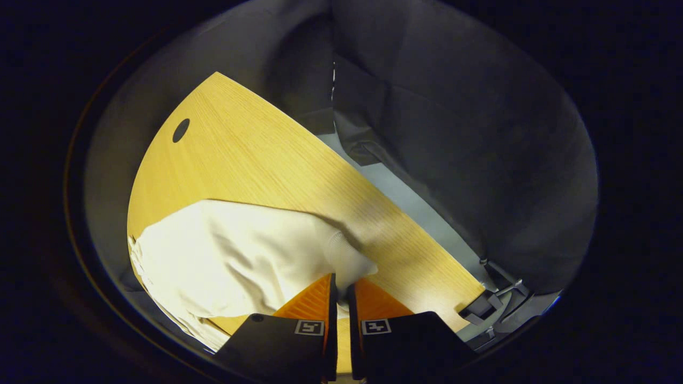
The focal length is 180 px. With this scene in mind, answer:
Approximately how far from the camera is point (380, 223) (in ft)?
0.519

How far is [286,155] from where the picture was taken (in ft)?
0.575

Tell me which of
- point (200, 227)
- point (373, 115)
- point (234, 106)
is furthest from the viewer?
point (373, 115)

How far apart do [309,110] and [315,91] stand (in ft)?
0.547

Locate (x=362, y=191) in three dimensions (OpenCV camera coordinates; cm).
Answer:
(2.0, 0.0, 16.4)

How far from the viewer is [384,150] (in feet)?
2.927

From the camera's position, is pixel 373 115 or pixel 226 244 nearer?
pixel 226 244

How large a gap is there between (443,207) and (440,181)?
0.749 ft

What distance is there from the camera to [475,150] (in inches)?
13.99

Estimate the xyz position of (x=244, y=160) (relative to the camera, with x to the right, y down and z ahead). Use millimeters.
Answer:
(-117, -43, 179)

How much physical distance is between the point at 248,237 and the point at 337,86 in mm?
759

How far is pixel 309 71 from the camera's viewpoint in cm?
49.1

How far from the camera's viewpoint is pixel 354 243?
0.517 feet

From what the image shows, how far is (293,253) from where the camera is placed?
155 millimetres

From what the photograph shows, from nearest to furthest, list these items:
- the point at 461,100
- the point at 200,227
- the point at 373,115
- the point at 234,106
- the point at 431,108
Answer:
the point at 200,227
the point at 234,106
the point at 461,100
the point at 431,108
the point at 373,115

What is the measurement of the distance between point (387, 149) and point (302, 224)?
2.610 ft

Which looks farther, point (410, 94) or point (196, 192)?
point (410, 94)

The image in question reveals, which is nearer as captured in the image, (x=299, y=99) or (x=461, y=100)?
(x=461, y=100)

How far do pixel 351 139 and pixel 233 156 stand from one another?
2.995ft

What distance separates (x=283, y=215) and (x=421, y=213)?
109.3 cm

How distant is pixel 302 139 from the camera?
0.176 metres

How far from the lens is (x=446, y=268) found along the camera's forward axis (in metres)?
0.146

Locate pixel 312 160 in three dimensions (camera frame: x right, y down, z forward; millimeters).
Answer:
(-30, -37, 172)
